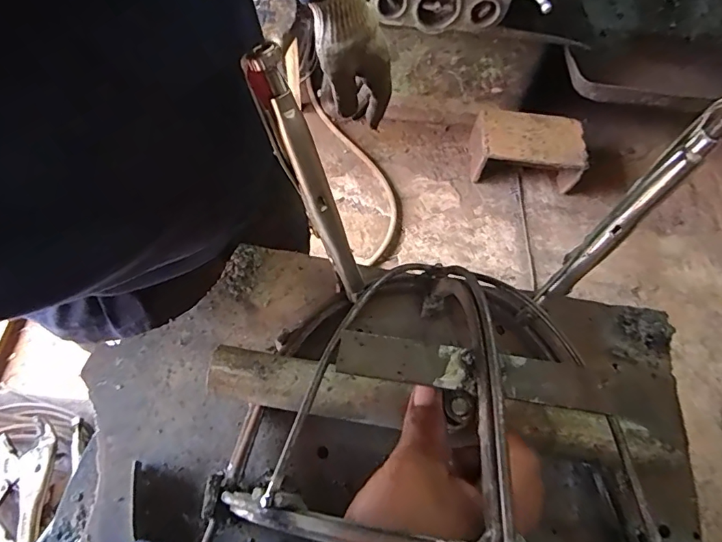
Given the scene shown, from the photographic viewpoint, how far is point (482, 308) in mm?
263

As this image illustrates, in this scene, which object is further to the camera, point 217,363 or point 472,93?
point 472,93

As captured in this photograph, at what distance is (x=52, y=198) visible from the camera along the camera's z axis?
0.825 ft

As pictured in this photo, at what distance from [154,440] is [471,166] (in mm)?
1406

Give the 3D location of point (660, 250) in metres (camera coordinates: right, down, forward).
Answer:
(0.891, -0.060, 1.495)

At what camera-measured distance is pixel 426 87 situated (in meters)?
1.566

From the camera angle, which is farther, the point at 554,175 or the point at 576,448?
the point at 554,175

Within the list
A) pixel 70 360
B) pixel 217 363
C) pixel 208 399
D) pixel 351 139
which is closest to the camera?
pixel 217 363

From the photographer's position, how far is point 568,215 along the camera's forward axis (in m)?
1.510

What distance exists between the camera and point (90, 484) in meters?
0.302

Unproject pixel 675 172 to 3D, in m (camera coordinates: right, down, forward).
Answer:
(0.161, -0.051, 0.258)

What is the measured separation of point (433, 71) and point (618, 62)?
58.8 centimetres

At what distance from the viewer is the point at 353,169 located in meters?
1.486

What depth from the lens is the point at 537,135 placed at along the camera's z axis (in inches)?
57.65

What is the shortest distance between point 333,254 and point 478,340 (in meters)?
0.099

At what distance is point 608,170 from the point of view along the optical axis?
166.7cm

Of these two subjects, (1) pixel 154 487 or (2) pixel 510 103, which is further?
(2) pixel 510 103

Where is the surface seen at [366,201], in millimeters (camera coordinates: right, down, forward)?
(13, -210, 1434)

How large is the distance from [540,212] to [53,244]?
4.768ft

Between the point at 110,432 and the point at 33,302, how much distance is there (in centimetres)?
10.7

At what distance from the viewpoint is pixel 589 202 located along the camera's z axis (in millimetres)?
1568

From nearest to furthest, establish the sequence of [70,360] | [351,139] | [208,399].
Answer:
[208,399], [70,360], [351,139]

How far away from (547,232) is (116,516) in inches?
54.71
